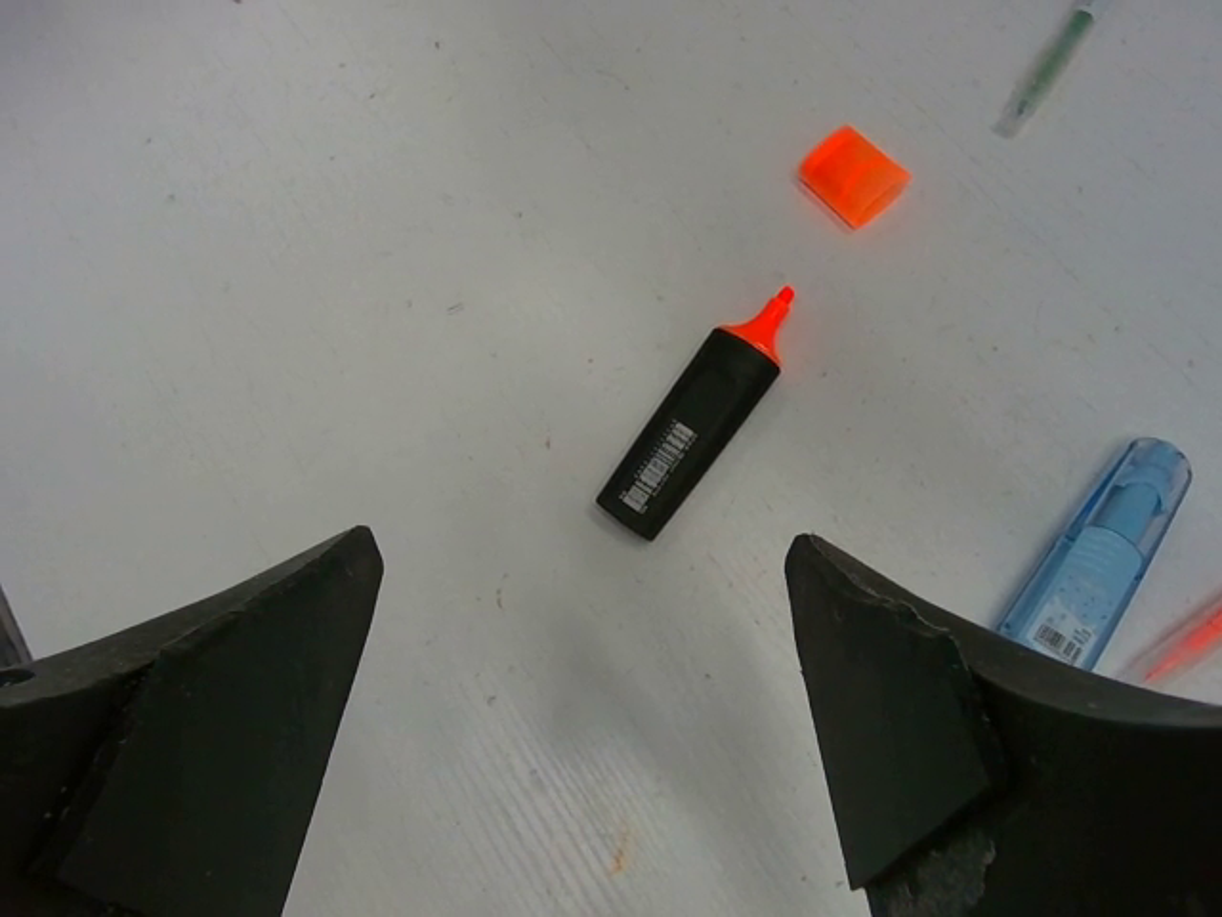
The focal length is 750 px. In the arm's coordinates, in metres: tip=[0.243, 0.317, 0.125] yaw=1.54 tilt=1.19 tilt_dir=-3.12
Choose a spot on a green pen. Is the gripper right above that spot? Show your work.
Green pen: pixel (1051, 65)
Where the gripper would land: (633, 613)
Offset right in the image ~ 0.160 m
Offset up in the image ~ 0.201 m
Image right, in the arm's axes = (cos(yaw), sin(yaw)) = (cos(1.54), sin(1.54)) = (0.031, 1.000)
Image up, in the arm's axes = (-sin(yaw), cos(yaw)) = (-1.000, 0.031)
Move = offset right * image right + offset up * image up = 0.160 * (0.031, 1.000) + 0.201 * (-1.000, 0.031) = (-0.196, 0.166) m
Target = tip + move = (0.243, 0.317) + (-0.196, 0.166) = (0.047, 0.483) m
Length of the move = sqrt((-0.196)**2 + 0.166**2) = 0.257 m
Lined up (within 0.02 m)? 0.257 >= 0.02, so no
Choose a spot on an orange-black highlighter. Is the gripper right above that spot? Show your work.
Orange-black highlighter: pixel (732, 371)
Where the gripper would land: (633, 613)
Offset right in the image ~ 0.036 m
Offset up in the image ~ 0.077 m
Image right, in the arm's axes = (cos(yaw), sin(yaw)) = (cos(1.54), sin(1.54)) = (0.031, 1.000)
Image up, in the arm's axes = (-sin(yaw), cos(yaw)) = (-1.000, 0.031)
Move = offset right * image right + offset up * image up = 0.036 * (0.031, 1.000) + 0.077 * (-1.000, 0.031) = (-0.076, 0.038) m
Target = tip + move = (0.243, 0.317) + (-0.076, 0.038) = (0.167, 0.355) m
Length of the move = sqrt((-0.076)**2 + 0.038**2) = 0.085 m
Lined up (within 0.02 m)? 0.085 >= 0.02, so no
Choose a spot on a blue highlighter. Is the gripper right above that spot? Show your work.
Blue highlighter: pixel (1066, 612)
Where the gripper would land: (633, 613)
Offset right in the image ~ 0.131 m
Offset up in the image ~ -0.002 m
Image right, in the arm's axes = (cos(yaw), sin(yaw)) = (cos(1.54), sin(1.54)) = (0.031, 1.000)
Image up, in the arm's axes = (-sin(yaw), cos(yaw)) = (-1.000, 0.031)
Move = offset right * image right + offset up * image up = 0.131 * (0.031, 1.000) + (-0.002) * (-1.000, 0.031) = (0.006, 0.131) m
Target = tip + move = (0.243, 0.317) + (0.006, 0.131) = (0.249, 0.448) m
Length of the move = sqrt(0.006**2 + 0.131**2) = 0.131 m
Lined up (within 0.02 m)? 0.131 >= 0.02, so no
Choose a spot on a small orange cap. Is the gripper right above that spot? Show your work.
Small orange cap: pixel (846, 170)
Where the gripper would land: (633, 613)
Offset right in the image ~ 0.079 m
Offset up in the image ~ 0.155 m
Image right, in the arm's axes = (cos(yaw), sin(yaw)) = (cos(1.54), sin(1.54)) = (0.031, 1.000)
Image up, in the arm's axes = (-sin(yaw), cos(yaw)) = (-1.000, 0.031)
Move = offset right * image right + offset up * image up = 0.079 * (0.031, 1.000) + 0.155 * (-1.000, 0.031) = (-0.153, 0.084) m
Target = tip + move = (0.243, 0.317) + (-0.153, 0.084) = (0.090, 0.401) m
Length of the move = sqrt((-0.153)**2 + 0.084**2) = 0.175 m
Lined up (within 0.02 m)? 0.175 >= 0.02, so no
